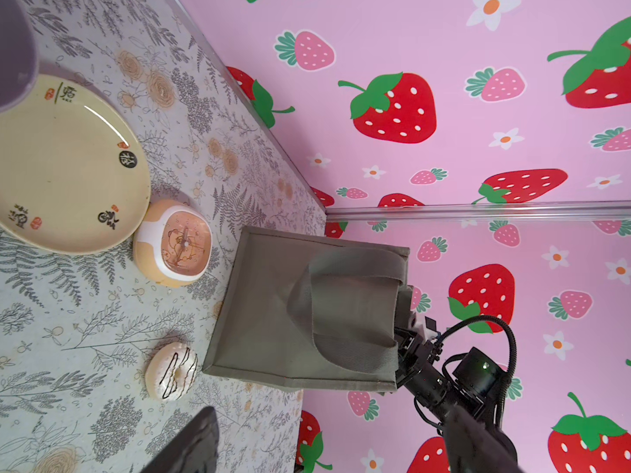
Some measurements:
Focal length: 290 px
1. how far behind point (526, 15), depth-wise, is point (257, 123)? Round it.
22cm
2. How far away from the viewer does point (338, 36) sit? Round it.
45cm
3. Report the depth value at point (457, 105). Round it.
53cm
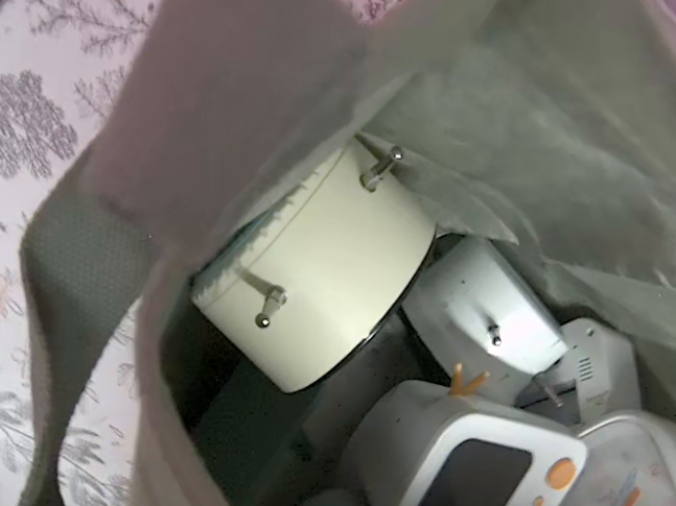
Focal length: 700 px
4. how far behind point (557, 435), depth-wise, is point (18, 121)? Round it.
12cm
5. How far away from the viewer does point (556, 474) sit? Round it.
27cm
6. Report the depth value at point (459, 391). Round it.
28cm
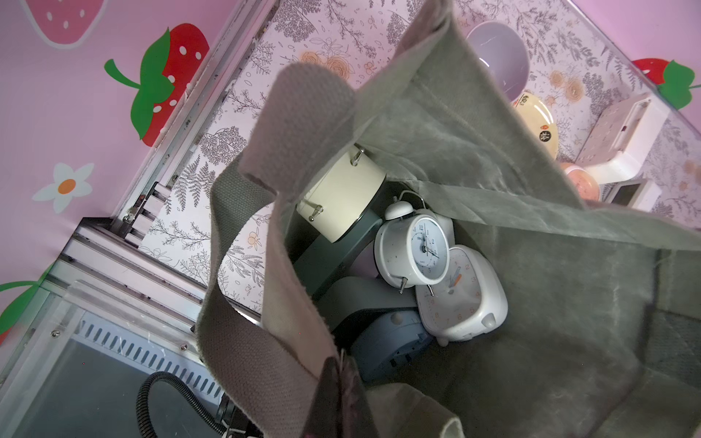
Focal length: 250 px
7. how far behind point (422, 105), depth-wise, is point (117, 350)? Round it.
22cm
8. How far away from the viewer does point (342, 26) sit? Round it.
38cm
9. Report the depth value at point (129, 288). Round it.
35cm
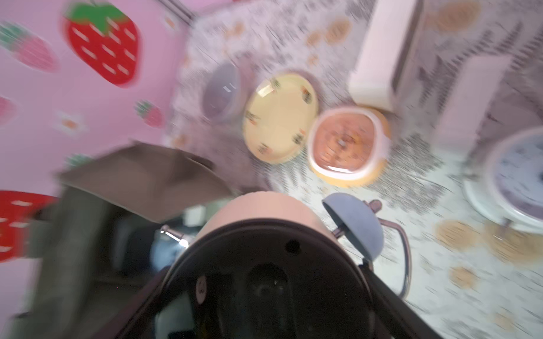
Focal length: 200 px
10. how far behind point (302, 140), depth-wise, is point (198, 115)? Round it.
20cm
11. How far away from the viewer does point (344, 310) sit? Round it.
7cm
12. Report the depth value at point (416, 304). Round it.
23cm
